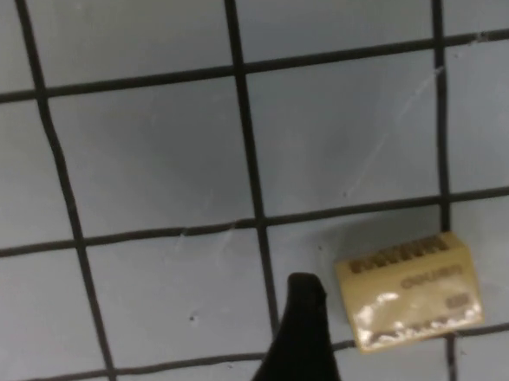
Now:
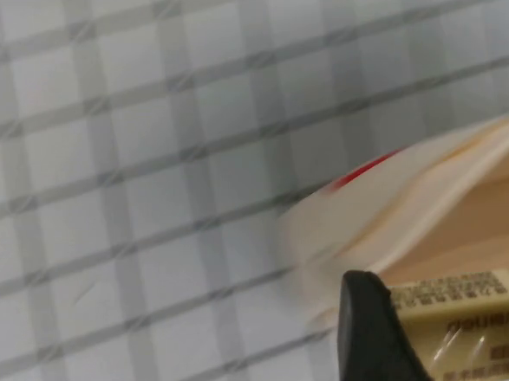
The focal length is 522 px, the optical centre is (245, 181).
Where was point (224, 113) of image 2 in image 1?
out of view
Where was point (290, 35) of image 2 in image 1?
out of view
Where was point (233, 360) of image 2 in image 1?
[394, 203]
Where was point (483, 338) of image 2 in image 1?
moved
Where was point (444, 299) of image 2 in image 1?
moved
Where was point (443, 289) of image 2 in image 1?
moved
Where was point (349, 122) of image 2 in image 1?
out of view
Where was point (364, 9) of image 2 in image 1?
out of view
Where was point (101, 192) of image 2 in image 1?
out of view
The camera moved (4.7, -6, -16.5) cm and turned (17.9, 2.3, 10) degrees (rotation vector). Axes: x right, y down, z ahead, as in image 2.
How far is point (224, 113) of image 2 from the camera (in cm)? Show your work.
In image 1: out of view, so can't triangulate
Depth by eye ~ 31.1 cm
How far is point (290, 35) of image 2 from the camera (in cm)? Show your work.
In image 1: out of view, so can't triangulate
Depth by eye ~ 31.4 cm
